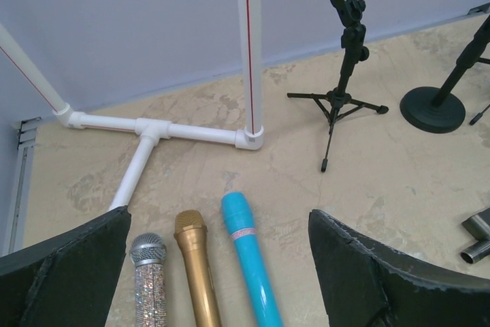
What's the left-right separation from the fingertips to the blue microphone at (237,214)? Use mm.
=> 12 mm to the right
Forward distance along the gripper's axis, fingertips to the black tripod stand at (350,15)?
a. 165 mm b. 328 mm c. 651 mm d. 83 mm
=> b.
What advance is still needed to bring the fingertips level with the silver glitter microphone at (147,248)?
a. 1017 mm b. 470 mm c. 101 mm d. 218 mm
=> c.
how much left or right till im lined up with the black tripod stand at (350,15)
a. 163 mm to the left b. 163 mm to the right
=> b.
If we only count the gripper's forward direction, how far is the gold microphone at (189,223) from the fingertips?
a. 332 mm b. 214 mm c. 137 mm d. 516 mm
=> c.
left or right of the gripper, the gold microphone at (189,223)?
a. right b. left
=> b.
If the end effector travels 70 mm straight along where it's pointed, does it stop short of the blue microphone at (237,214)?
a. Yes b. No
=> a.
What's the horizontal offset of the silver glitter microphone at (147,248) from the tool tip in this view?
a. 112 mm to the right b. 112 mm to the left
=> b.
